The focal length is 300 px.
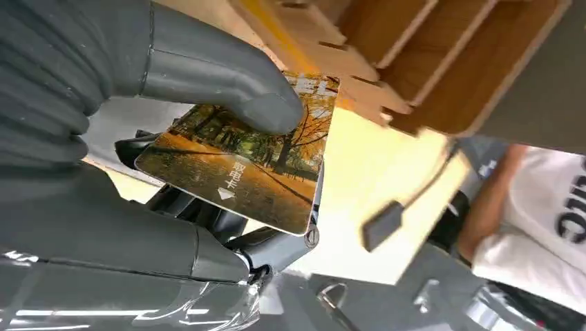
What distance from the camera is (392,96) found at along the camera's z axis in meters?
0.15

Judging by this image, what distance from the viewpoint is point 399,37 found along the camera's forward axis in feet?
0.46

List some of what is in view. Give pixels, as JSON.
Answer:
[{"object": "card", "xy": [242, 169]}]

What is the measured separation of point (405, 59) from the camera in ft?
0.54
